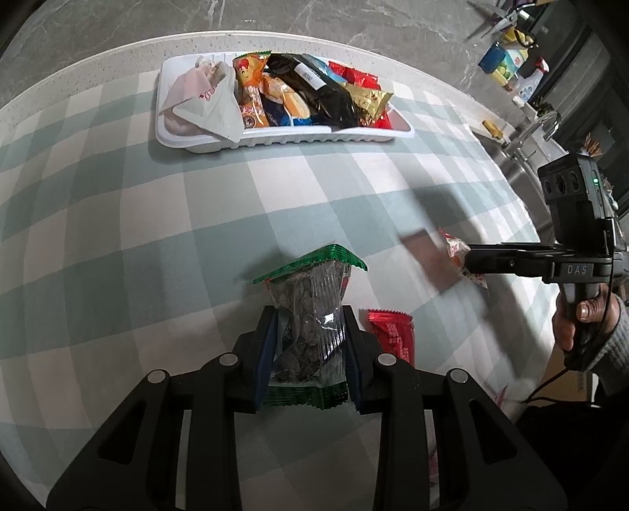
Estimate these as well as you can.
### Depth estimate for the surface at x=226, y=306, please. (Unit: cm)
I'd estimate 14.7cm.

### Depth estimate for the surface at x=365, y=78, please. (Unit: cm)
I'd estimate 27.5cm.

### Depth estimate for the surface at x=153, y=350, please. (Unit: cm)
I'd estimate 11.9cm.

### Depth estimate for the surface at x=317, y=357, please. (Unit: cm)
I'd estimate 9.8cm.

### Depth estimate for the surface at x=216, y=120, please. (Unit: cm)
I'd estimate 15.9cm.

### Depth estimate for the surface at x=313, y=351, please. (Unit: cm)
I'd estimate 10.0cm.

